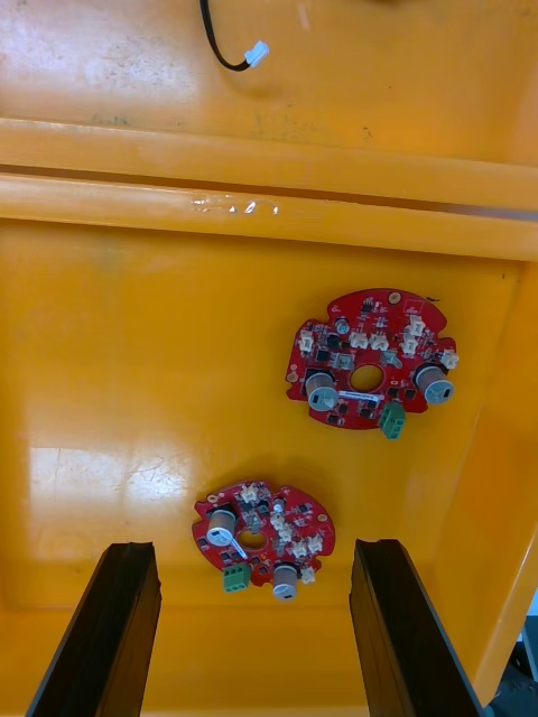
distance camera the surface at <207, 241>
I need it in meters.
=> 0.223
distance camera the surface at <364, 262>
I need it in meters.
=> 0.233
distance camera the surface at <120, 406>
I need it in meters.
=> 0.253
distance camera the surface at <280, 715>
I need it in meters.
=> 0.272
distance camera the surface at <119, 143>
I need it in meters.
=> 0.148
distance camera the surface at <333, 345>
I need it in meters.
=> 0.237
